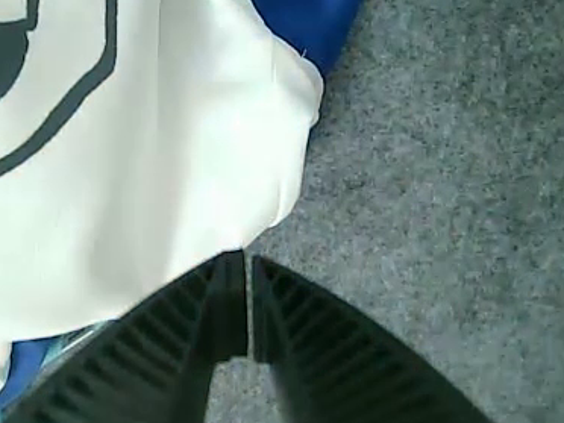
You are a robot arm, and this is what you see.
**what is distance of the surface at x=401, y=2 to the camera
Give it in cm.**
Looks like 23.6 centimeters.

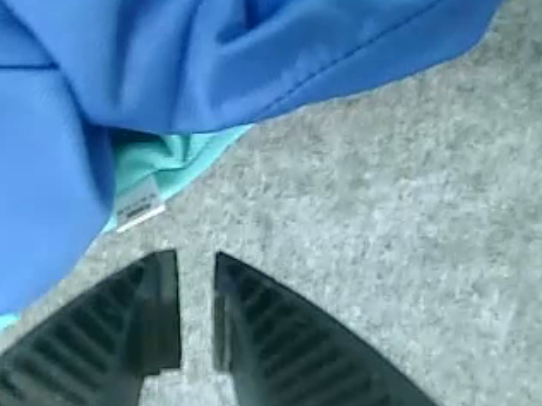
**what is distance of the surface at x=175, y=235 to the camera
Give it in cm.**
Looks like 22.1 centimeters.

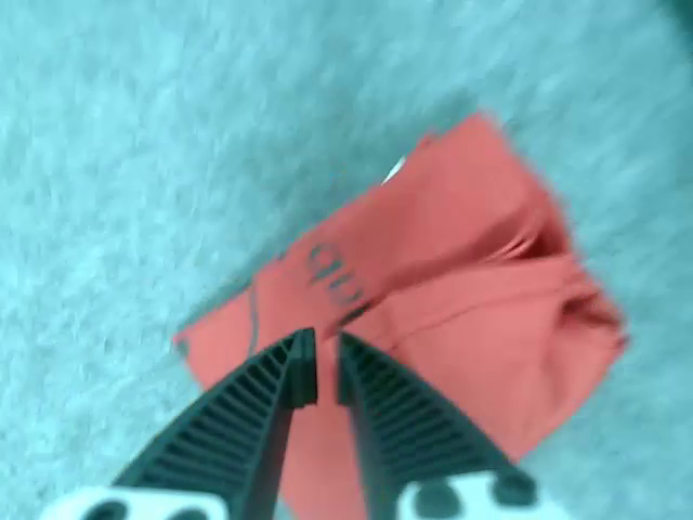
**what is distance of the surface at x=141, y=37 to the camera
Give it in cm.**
Looks like 24.7 centimeters.

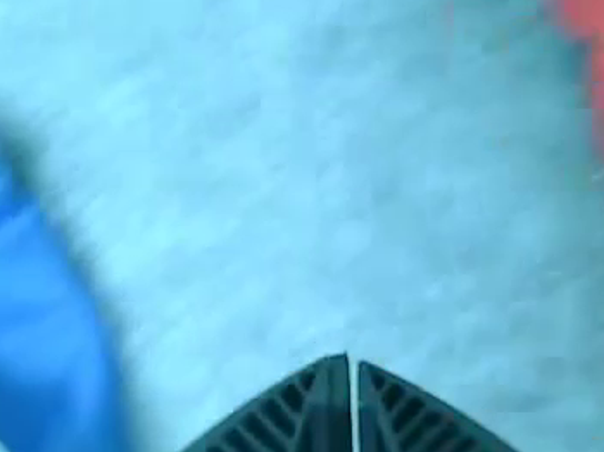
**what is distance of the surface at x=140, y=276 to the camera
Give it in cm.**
Looks like 27.1 centimeters.

